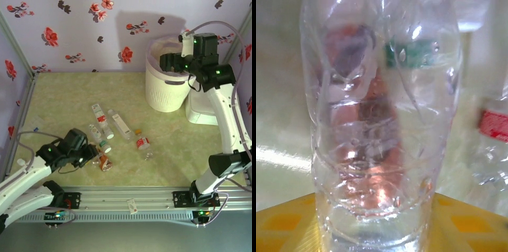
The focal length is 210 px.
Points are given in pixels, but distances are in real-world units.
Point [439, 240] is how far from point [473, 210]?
0.6 inches.
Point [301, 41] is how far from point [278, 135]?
2.9 inches.
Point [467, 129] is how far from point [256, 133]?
9.8 inches.
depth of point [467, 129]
11.2 inches.
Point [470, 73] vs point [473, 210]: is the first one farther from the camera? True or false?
True.
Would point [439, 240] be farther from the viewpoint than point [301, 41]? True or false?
False.
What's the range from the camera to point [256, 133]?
5.8 inches.
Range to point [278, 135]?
6.1 inches.
